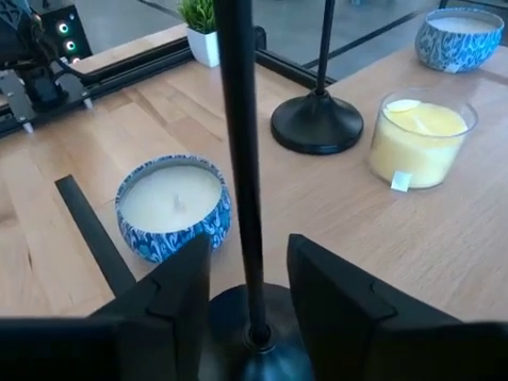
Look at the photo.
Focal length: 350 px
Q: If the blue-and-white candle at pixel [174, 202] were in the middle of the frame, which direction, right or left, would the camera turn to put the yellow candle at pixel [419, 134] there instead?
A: right
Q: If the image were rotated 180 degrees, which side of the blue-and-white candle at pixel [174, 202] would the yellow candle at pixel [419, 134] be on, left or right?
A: left
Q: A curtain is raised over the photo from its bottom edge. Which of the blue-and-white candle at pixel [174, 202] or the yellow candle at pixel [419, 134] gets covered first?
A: the blue-and-white candle
